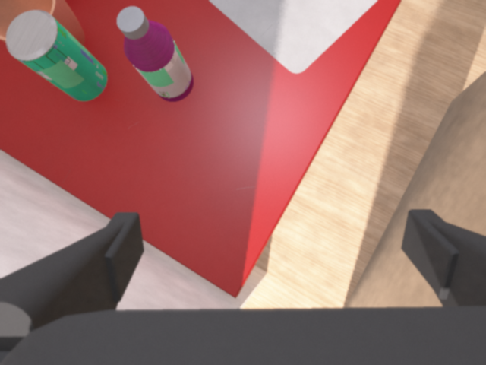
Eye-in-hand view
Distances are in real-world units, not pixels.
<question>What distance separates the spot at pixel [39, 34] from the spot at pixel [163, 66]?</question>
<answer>about 146 millimeters</answer>
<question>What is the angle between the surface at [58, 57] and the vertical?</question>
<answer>about 0°</answer>
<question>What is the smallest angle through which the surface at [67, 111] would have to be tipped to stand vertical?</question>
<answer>about 90°</answer>
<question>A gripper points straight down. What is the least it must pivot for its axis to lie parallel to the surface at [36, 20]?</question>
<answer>about 90°</answer>
